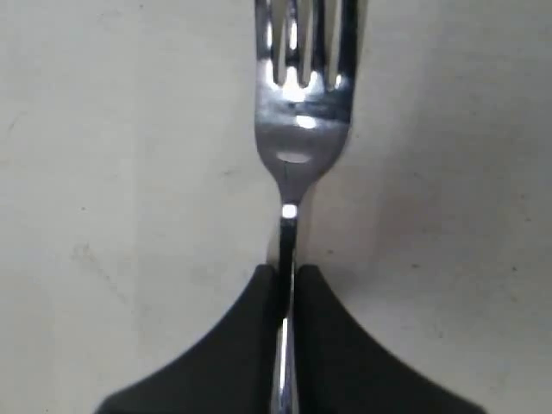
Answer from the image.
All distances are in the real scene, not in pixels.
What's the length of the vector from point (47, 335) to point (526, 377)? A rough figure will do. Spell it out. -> Sixteen centimetres.
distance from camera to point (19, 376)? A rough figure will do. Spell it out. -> Seventeen centimetres.
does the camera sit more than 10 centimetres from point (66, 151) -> Yep.
